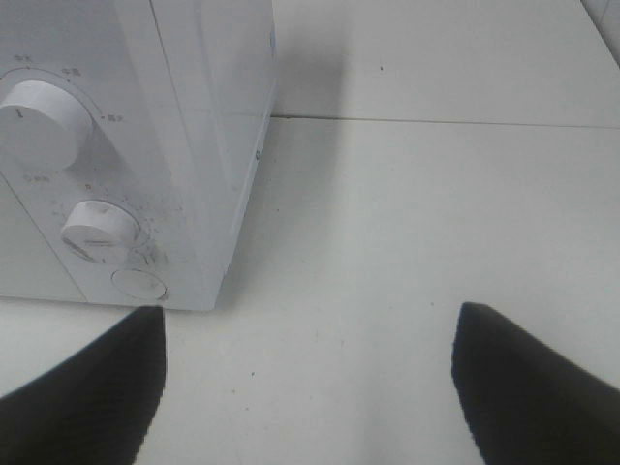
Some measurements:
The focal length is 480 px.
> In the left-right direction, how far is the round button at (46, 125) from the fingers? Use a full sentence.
Taken left-right from the claw, the round button at (46, 125) is located 10.9 centimeters to the left.
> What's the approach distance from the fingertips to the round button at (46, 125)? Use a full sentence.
The forward distance from the fingertips along the approach axis to the round button at (46, 125) is 10.7 centimeters.
